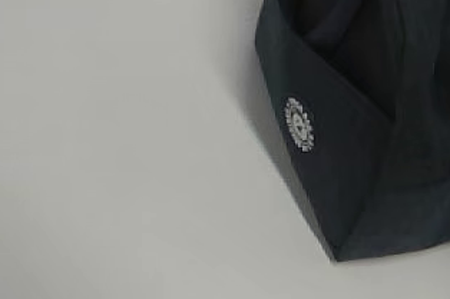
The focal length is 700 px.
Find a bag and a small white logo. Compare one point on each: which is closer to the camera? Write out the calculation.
Bag: pixel (401, 23), depth ≈ 32.6 cm
Small white logo: pixel (297, 118), depth ≈ 42.0 cm
Comparison: 32.6 < 42.0
Answer: bag
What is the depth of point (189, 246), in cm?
43.1
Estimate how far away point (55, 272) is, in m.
0.421
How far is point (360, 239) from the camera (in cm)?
40.3
